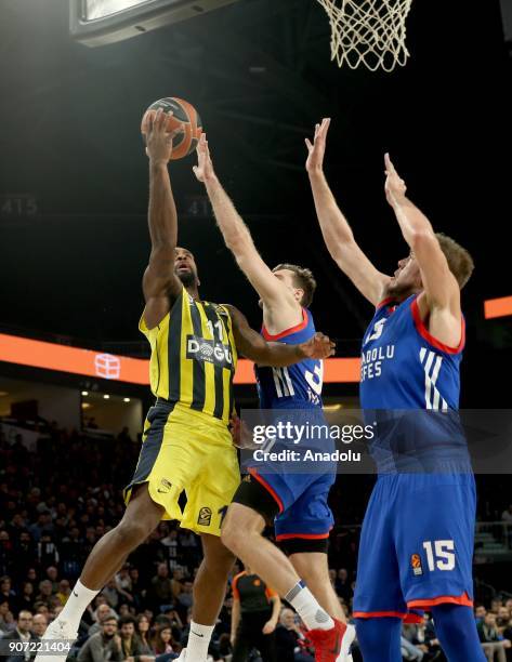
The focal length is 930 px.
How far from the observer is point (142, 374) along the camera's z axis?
73.4ft

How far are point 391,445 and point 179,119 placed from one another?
253cm

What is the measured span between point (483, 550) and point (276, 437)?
16.0m

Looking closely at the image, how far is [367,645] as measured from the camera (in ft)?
12.7

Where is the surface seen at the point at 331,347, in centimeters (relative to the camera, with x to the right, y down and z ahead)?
(41, 9, 500)

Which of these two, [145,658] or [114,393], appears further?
[114,393]

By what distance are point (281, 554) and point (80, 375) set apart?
18.4 metres

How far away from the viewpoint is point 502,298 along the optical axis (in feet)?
68.9

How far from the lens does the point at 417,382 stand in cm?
407

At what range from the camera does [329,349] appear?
4992 mm

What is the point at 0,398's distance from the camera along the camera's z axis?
90.8 ft

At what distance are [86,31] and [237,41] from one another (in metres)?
12.7

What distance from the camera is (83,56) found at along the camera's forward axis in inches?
734

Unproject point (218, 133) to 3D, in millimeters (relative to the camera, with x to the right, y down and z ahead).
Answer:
(-974, -5079, 23938)

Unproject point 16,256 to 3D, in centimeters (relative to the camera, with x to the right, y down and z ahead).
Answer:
(-703, -218, 2738)

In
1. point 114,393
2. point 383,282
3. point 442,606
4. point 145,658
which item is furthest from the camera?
point 114,393

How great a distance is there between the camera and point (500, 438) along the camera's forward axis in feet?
70.3

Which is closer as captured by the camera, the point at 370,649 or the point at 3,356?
the point at 370,649

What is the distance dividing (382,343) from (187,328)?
60.1 inches

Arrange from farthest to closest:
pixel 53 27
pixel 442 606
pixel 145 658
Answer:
1. pixel 53 27
2. pixel 145 658
3. pixel 442 606

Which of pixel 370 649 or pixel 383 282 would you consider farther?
pixel 383 282

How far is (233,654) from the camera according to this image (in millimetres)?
9445

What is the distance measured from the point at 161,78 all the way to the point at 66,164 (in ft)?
20.7
